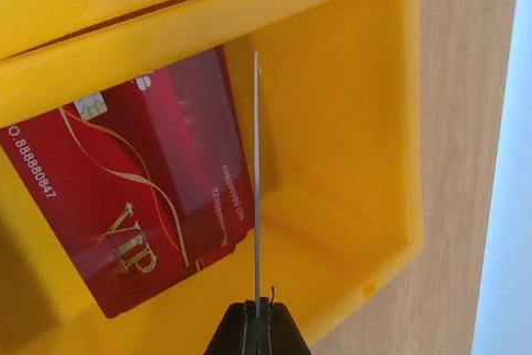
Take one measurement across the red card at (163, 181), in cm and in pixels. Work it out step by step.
Actual span ≈ 7.5 cm
Edge pixels: (50, 225), (242, 152)
Span in pixels = √((242 - 50)² + (225 - 152)²) = 205 px
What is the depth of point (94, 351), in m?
0.157
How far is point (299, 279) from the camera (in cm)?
16.8
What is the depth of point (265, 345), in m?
0.074
